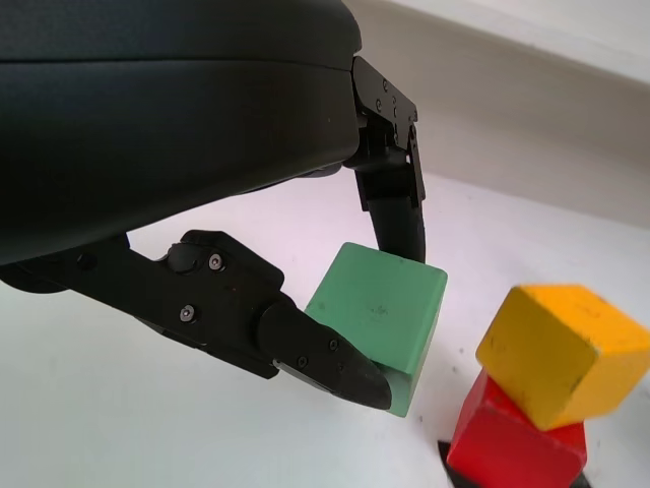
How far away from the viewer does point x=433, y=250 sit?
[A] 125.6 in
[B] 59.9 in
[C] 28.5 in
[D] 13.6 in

[D] 13.6 in

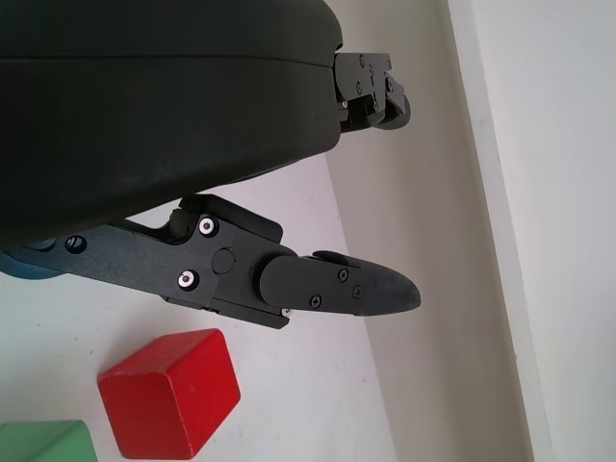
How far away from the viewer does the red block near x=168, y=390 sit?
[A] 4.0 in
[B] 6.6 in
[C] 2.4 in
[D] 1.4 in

[B] 6.6 in

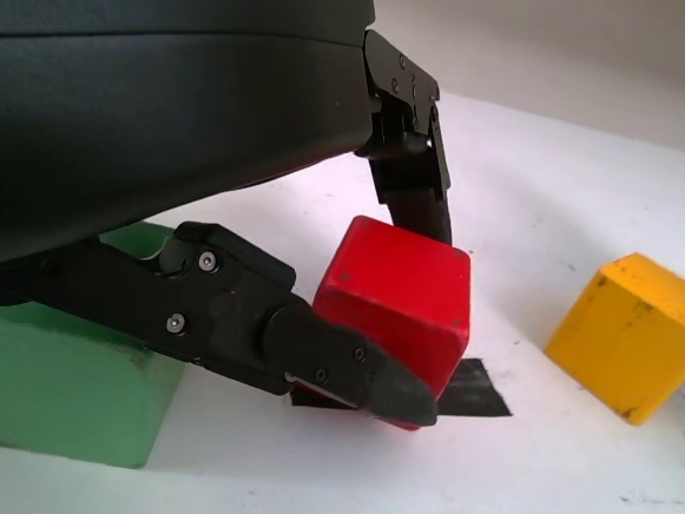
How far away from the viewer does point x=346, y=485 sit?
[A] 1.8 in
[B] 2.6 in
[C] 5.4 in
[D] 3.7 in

[C] 5.4 in

